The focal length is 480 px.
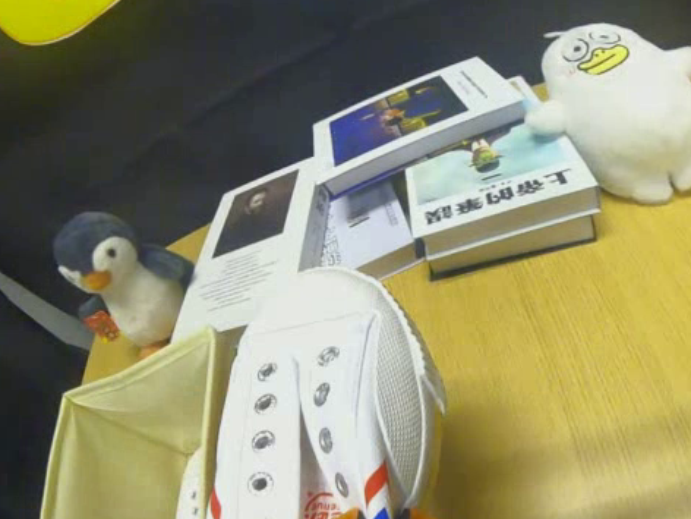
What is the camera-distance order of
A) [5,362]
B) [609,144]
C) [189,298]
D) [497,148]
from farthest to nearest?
[5,362] → [189,298] → [497,148] → [609,144]

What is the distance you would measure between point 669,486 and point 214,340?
0.33 meters

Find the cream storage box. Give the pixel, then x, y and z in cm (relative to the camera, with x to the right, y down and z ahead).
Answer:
[114, 500], at (-21.1, 23.1, 33.7)

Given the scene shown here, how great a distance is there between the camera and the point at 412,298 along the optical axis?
46.3cm

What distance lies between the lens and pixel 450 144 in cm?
47.9

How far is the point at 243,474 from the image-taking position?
14.1 centimetres

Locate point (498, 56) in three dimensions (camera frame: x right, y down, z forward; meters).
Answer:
(0.234, -0.385, 0.686)

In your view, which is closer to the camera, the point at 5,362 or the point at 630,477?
the point at 630,477

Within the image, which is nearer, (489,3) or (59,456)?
(59,456)

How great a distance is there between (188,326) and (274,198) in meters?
0.21

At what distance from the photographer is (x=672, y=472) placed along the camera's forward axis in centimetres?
23.9

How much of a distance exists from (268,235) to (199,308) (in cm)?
12.1

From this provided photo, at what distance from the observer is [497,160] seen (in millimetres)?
440

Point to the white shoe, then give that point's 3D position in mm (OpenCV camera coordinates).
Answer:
(312,425), at (-11, 61, 146)

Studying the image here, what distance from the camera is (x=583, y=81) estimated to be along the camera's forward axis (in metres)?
0.37

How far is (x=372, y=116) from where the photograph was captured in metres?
0.56

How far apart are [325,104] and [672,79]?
1.772ft

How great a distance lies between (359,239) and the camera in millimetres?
518

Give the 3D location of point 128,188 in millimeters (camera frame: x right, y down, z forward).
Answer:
(-401, -162, 822)
